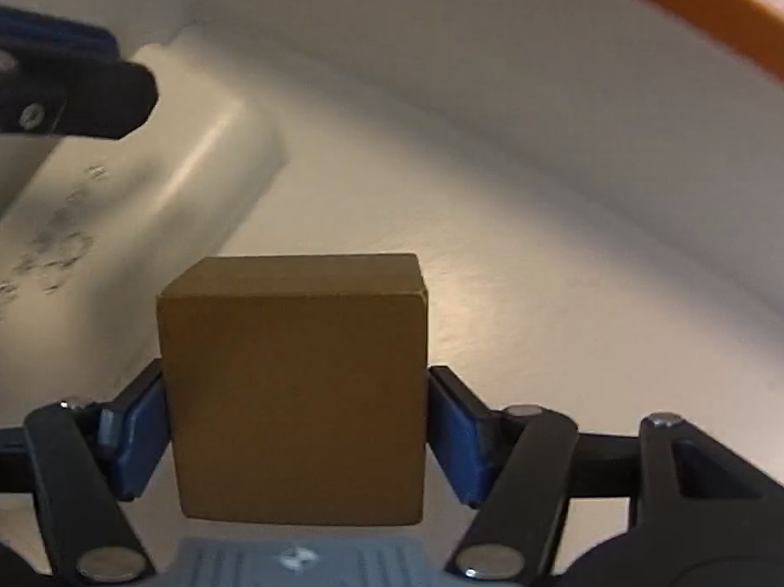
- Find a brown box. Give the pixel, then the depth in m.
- (296, 386), 0.120 metres
